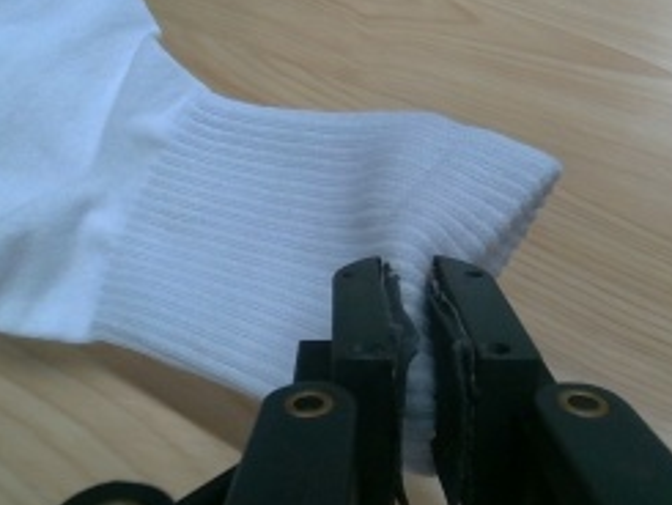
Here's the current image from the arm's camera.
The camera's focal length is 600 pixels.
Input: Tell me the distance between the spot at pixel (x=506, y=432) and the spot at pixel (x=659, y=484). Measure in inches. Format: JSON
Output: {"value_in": 0.8}
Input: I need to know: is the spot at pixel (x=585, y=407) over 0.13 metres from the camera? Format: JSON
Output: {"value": false}
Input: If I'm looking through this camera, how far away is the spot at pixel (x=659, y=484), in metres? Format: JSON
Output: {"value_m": 0.055}
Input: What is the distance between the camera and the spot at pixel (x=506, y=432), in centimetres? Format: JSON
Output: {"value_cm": 7.4}
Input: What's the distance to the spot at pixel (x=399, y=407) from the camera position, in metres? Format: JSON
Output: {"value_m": 0.079}
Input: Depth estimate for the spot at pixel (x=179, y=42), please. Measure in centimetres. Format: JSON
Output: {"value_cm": 23.8}
